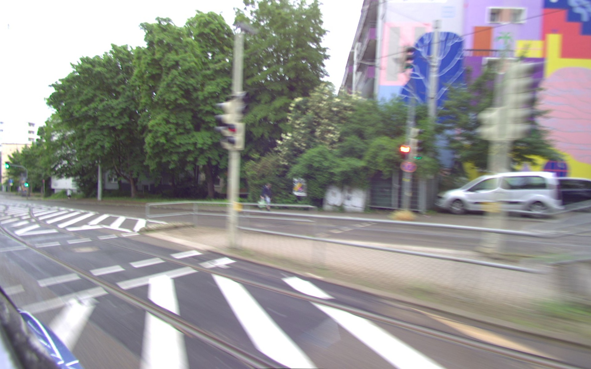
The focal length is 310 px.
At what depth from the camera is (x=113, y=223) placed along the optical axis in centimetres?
1267

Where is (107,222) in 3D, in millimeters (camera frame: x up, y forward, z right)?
(-1613, 13061, -7784)

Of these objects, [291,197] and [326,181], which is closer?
[326,181]

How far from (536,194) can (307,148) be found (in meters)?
11.6

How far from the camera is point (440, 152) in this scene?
660 inches

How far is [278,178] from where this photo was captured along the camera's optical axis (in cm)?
1902

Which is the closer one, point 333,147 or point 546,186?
point 546,186

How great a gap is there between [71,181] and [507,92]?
62.1 m

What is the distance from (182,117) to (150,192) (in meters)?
31.3

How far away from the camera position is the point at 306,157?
54.8ft

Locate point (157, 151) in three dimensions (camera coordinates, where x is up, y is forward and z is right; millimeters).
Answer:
(2673, 26392, -11507)

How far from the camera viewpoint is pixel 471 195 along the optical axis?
42.6 ft

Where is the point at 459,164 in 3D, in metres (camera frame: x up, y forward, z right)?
(1.10, 17.81, 9.77)

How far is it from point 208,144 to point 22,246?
1813cm

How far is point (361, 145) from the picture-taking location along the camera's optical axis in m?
16.0

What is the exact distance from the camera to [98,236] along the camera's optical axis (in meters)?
8.81

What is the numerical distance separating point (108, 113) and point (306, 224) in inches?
1073

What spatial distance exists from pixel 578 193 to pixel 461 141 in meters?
6.70

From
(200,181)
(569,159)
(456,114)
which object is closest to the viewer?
(456,114)

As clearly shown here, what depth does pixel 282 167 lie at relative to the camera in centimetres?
1912

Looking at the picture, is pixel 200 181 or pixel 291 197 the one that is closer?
pixel 291 197

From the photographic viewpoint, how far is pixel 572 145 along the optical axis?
17.2 m

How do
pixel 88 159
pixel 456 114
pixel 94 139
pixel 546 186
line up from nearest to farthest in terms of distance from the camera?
1. pixel 546 186
2. pixel 456 114
3. pixel 94 139
4. pixel 88 159
